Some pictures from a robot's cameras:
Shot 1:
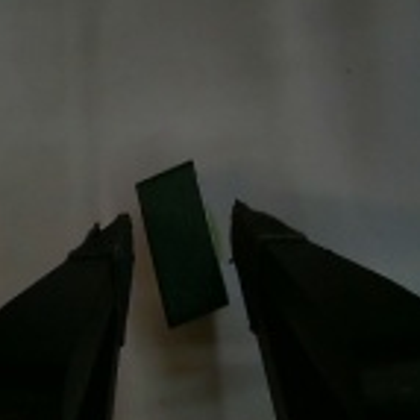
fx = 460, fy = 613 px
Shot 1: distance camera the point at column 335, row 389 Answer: 0.08 m
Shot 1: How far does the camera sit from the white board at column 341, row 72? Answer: 0.19 m
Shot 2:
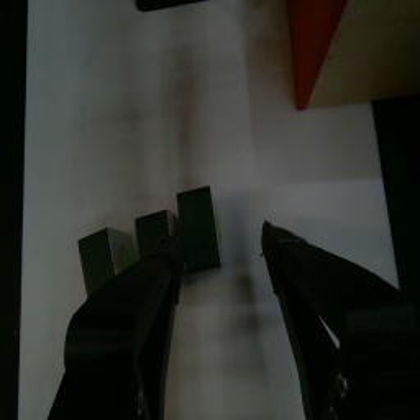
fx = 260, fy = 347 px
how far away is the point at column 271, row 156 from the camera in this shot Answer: 0.19 m
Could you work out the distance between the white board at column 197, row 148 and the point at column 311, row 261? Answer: 0.12 m
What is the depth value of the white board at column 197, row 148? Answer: 0.19 m
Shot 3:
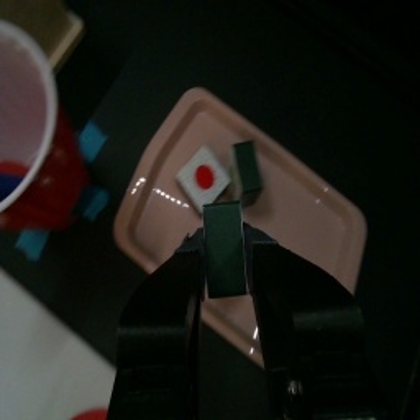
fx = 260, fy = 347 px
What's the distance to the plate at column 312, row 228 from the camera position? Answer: 0.26 m
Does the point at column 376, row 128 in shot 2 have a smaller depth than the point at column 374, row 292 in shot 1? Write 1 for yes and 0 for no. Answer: 0
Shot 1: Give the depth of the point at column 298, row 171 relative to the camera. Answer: 0.19 m
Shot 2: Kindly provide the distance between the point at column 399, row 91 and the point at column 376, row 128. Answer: 0.02 m
